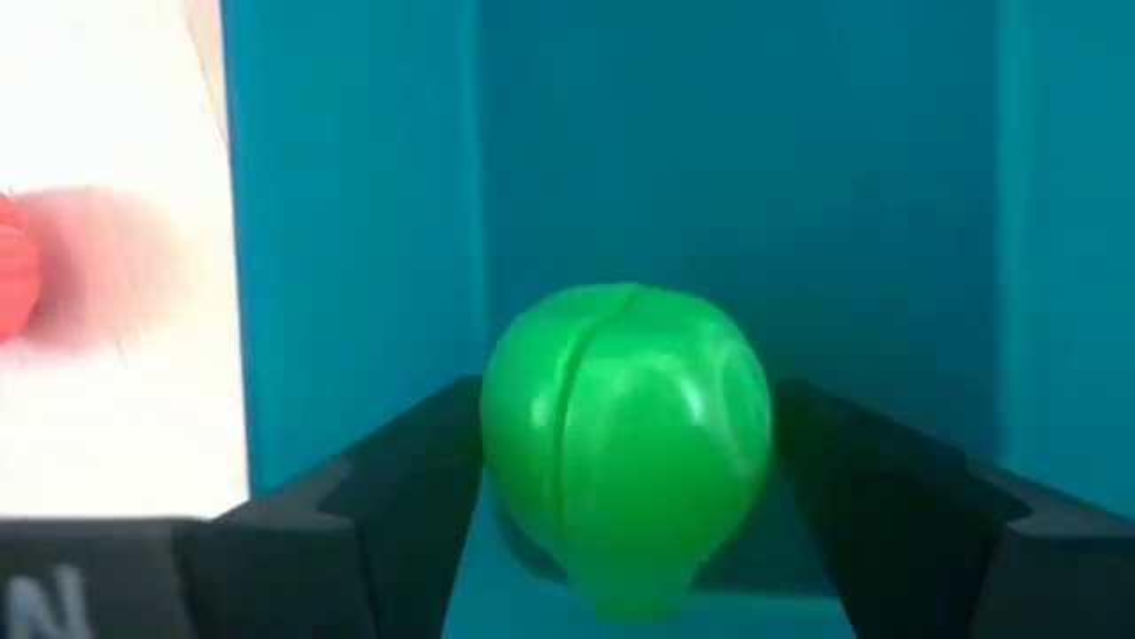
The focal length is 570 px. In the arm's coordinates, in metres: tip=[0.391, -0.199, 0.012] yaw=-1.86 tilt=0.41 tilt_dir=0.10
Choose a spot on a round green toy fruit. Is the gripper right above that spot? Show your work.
Round green toy fruit: at (625, 442)
Where the gripper would land: (621, 413)
Error right in the image: about 0.002 m
Error up in the image: about -0.001 m
Image right, in the arm's axes = (cos(yaw), sin(yaw)) = (cos(-1.86), sin(-1.86)) = (-0.285, -0.958)
Image up, in the arm's axes = (-sin(yaw), cos(yaw)) = (0.958, -0.285)
Move = error right * image right + error up * image up = 0.002 * (-0.285, -0.958) + (-0.001) * (0.958, -0.285) = (-0.002, -0.002) m
New position = tip + move = (0.391, -0.199) + (-0.002, -0.002) = (0.389, -0.201) m
Length of the move = sqrt((-0.002)^2 + (-0.002)^2) = 0.003 m
Lined up (within 0.02 m)? 0.003 < 0.02, so yes
